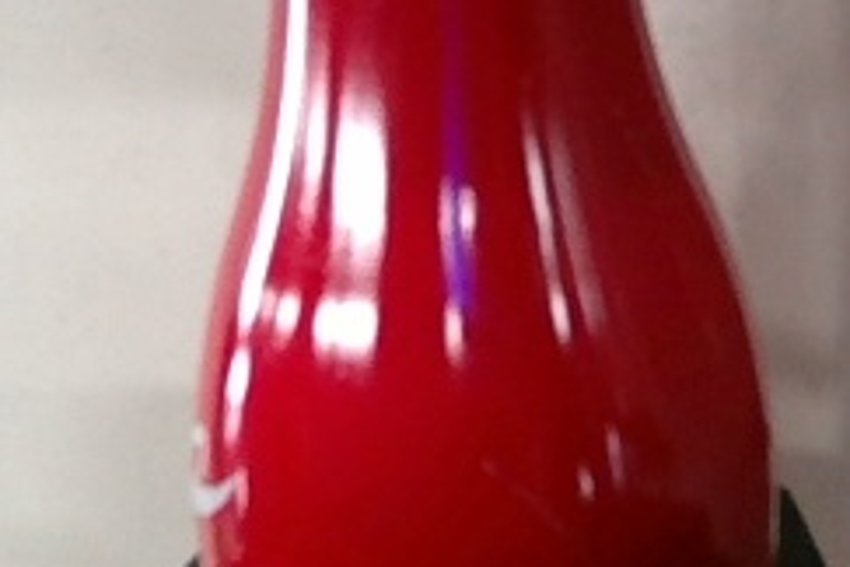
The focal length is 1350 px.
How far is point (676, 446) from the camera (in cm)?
11.5
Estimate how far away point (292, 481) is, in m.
0.114
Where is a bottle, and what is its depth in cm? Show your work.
Location: (484, 495)
Edges: (243, 201), (704, 201)
Apparent span = 704 - 243 = 461 px
Real span ≈ 4.1 cm
Distance from the camera = focal length × real span / apparent span = 1350 × 4.1 / 461 = 12.0 cm
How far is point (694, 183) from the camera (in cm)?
12.1
